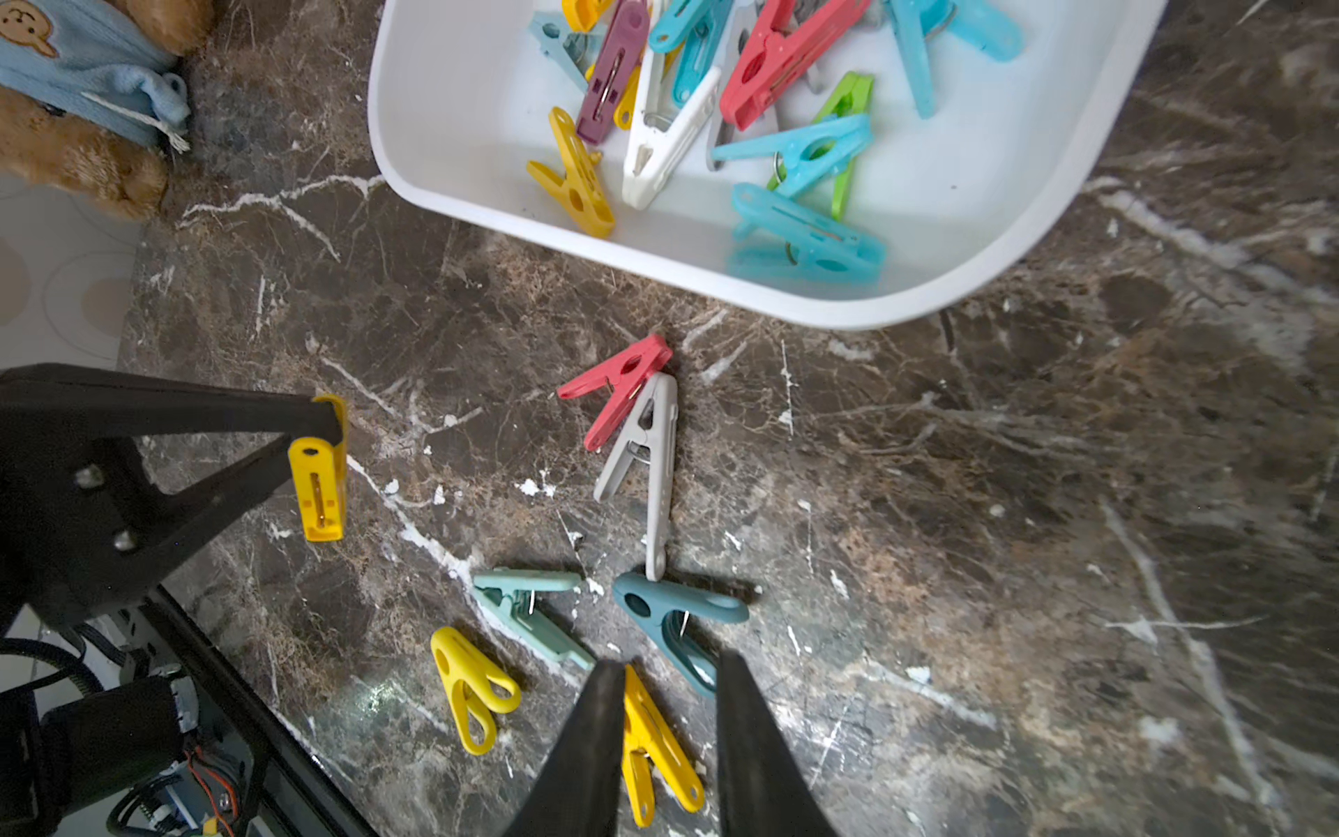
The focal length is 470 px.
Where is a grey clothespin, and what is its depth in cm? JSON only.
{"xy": [648, 428], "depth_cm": 19.9}
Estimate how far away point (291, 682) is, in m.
0.311
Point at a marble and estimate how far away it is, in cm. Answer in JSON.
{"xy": [1011, 498], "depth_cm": 15.2}
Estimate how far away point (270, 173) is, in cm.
33.9
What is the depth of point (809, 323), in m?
0.116
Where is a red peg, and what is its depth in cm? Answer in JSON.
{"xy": [625, 373], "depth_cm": 20.2}
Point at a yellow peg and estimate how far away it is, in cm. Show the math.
Position in the image: (467, 669)
Edge pixels: (449, 696), (508, 676)
Size in pixels = √((508 - 449)² + (696 - 676)²) = 62 px
Real size ≈ 3.2 cm
Distance = focal length × real size / size in pixels = 470 × 3.2 / 62 = 24.3 cm
